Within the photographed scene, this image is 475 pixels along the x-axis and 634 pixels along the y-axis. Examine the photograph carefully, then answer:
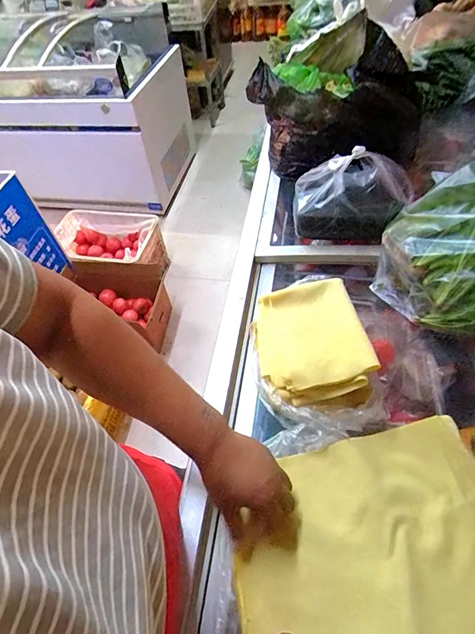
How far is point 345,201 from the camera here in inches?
25.89

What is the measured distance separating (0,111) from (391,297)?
2.462 meters

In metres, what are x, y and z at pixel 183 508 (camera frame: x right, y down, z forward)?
(-0.075, 0.266, 0.473)

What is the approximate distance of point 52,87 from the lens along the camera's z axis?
1.892 meters

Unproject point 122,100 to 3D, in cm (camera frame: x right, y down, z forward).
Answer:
(-59.4, -111.3, 176.1)

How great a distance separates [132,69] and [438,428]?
7.235 feet

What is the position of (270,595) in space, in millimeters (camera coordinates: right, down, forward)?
(39, 337, 413)

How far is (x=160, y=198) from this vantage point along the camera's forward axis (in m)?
2.276

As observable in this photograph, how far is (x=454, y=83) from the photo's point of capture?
1.120 m

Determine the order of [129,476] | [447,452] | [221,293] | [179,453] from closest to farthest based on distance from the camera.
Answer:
[129,476] → [447,452] → [179,453] → [221,293]

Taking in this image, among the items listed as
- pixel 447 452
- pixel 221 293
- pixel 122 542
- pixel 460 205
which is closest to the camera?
pixel 122 542

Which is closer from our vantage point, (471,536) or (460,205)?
(471,536)

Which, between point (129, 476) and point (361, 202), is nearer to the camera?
point (129, 476)

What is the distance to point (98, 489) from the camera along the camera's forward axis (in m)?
0.269

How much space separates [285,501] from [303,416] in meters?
0.124

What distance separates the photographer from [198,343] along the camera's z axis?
1793 mm

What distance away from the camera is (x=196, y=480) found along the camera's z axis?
0.484 meters

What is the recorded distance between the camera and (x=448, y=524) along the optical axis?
42.9cm

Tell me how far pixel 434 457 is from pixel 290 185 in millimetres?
729

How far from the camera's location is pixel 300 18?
7.271 feet

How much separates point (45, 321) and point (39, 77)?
220.6cm

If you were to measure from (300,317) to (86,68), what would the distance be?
77.84 inches

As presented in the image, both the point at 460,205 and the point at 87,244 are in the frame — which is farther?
the point at 87,244
